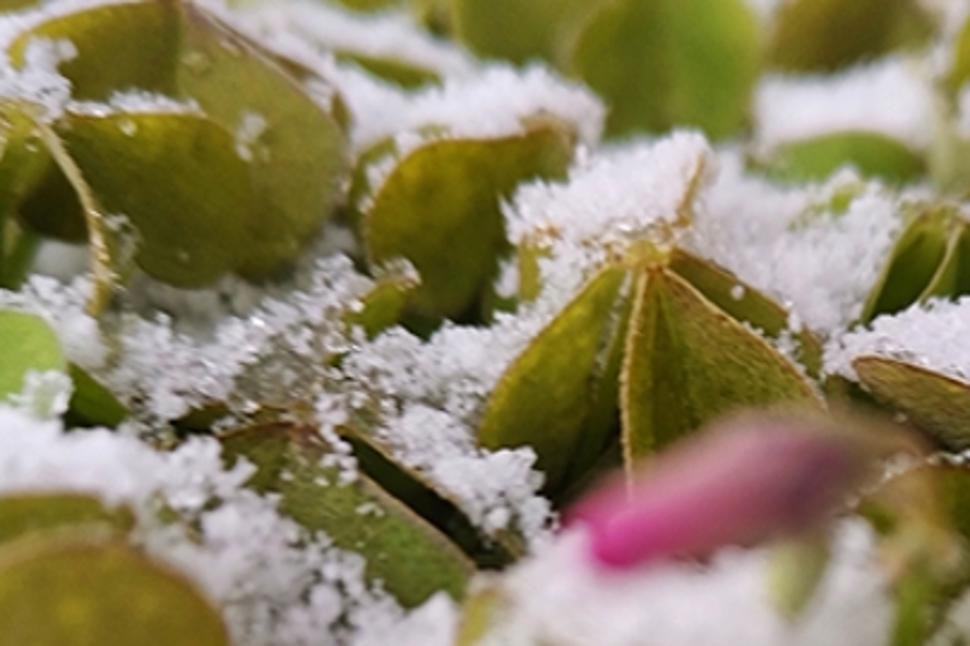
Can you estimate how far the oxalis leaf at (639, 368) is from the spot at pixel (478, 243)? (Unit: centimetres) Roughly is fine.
3 cm.
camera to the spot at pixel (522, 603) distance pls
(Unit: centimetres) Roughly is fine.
9 cm.
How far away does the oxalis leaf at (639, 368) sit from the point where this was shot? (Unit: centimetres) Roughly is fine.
11 cm.
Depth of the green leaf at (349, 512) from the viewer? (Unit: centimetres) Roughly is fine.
11 cm.
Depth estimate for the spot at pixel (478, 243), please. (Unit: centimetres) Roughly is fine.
13 cm.
